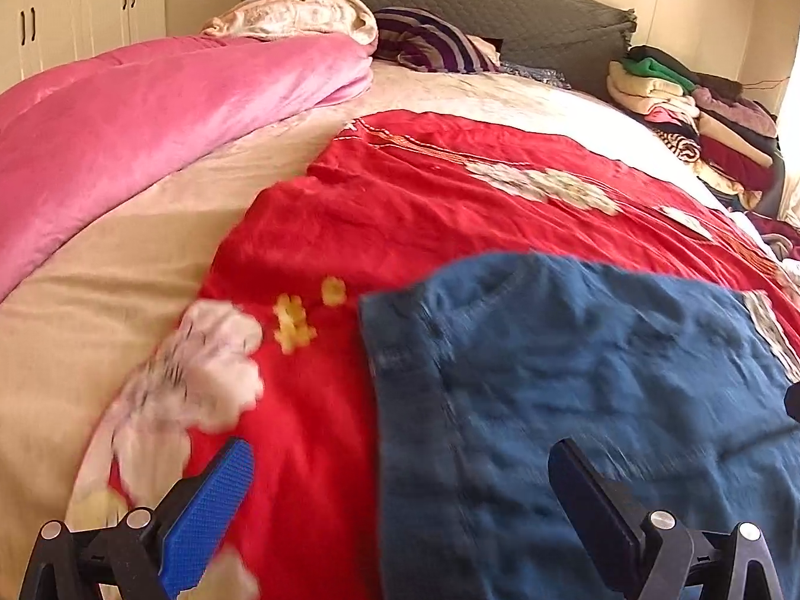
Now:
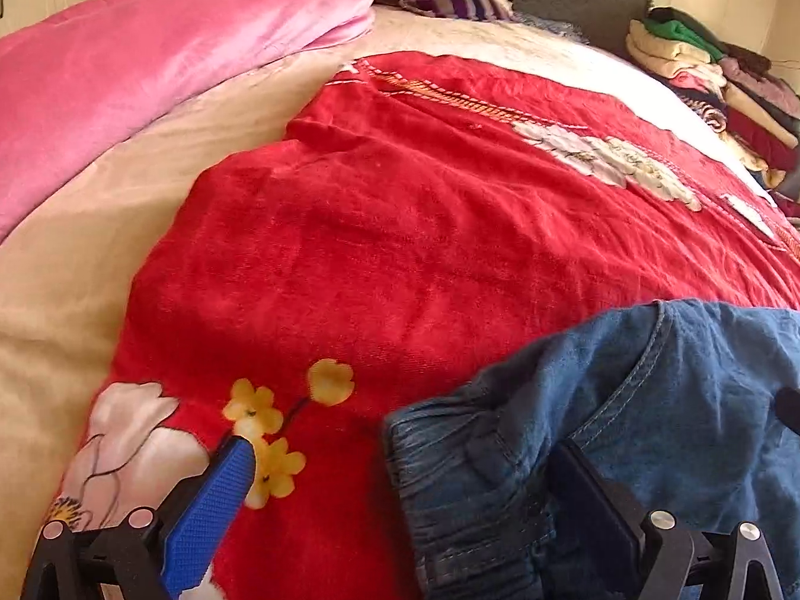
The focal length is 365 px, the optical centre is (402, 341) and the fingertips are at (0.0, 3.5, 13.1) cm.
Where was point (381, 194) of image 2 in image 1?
[364, 204]
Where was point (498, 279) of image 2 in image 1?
[427, 247]
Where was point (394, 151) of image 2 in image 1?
[374, 182]
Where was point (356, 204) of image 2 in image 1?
[350, 208]
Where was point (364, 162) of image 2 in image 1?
[355, 188]
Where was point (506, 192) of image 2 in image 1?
[440, 203]
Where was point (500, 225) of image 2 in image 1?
[430, 219]
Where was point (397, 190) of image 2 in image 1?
[374, 202]
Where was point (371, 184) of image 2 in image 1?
[359, 199]
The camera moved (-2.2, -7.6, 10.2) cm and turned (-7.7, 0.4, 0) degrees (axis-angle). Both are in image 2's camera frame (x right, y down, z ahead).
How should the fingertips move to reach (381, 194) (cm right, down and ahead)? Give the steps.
In image 1: (364, 204)
Lens distortion: too large to triangulate
Depth ≈ 14.2 cm
Right of the camera ≈ -0.9 cm
Down from the camera ≈ -6.1 cm
From the fingertips = (right, down, depth) − fingertips = (-0.9, -6.1, 14.2) − (0.0, 3.5, 13.1) = (-0.9, -9.6, 1.1) cm
Would closing now pinch that exact spot? no
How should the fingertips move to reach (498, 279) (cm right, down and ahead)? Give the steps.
In image 1: (427, 247)
Lens distortion: small
Corrected for the turn = (427, 247) rotated by (7.7, -0.4, 0) degrees = (426, 193)
Shift in y = 193 − 279 = -86 px
Pixels from centre = 193 − 341 = -148 px
Depth = (focal length × move down − pixels from centre × move ahead) ÷ shift = (365 × (-7.6) − (-148) × 10.2) ÷ (-86) = (-2774 − (-1509.6)) ÷ (-86) = -1264.4 ÷ (-86) = 14.7 cm
Right of the camera ≈ 4.0 cm
Down from the camera ≈ -2.6 cm
From the fingertips = (right, down, depth) − fingertips = (4.0, -2.6, 14.7) − (0.0, 3.5, 13.1) = (4.0, -6.1, 1.6) cm
Would closing now pinch that exact spot? no
